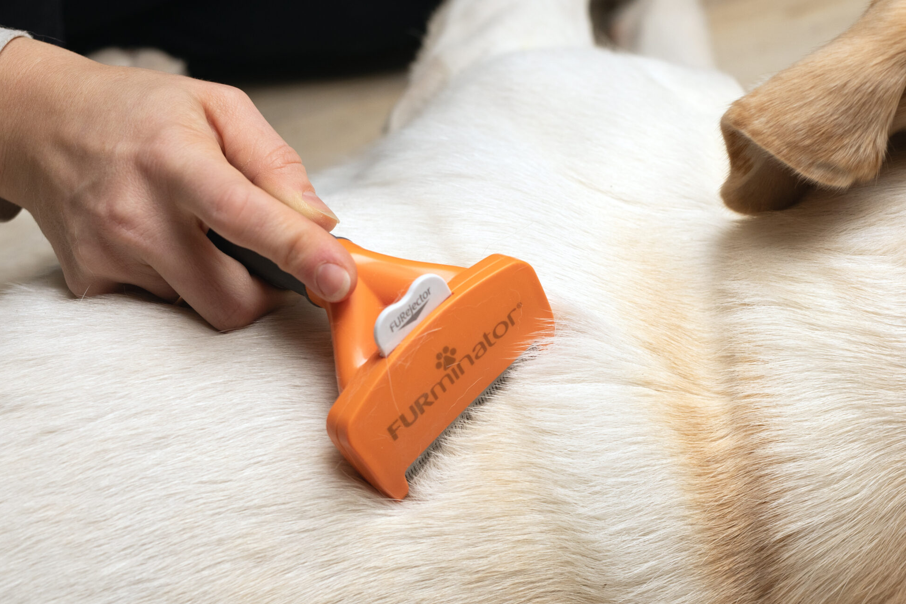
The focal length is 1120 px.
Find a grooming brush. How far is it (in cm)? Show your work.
Position in the image: (415, 349)
Edges: (329, 414), (538, 279)
Size in pixels = √((538 − 329)² + (414 − 279)²) = 249 px
Physical size ≈ 7.6 cm
Depth = focal length × physical size / size in pixels = 1120 × 7.6 / 249 = 34.2 cm
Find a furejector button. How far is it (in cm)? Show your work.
Position in the image: (409, 311)
Edges: (377, 343), (442, 279)
Size in pixels = √((442 − 377)² + (343 − 279)²) = 91 px
Physical size ≈ 2.8 cm
Depth = focal length × physical size / size in pixels = 1120 × 2.8 / 91 = 34.5 cm
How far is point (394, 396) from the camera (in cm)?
33.3
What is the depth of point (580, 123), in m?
0.448
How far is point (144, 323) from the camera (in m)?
0.385
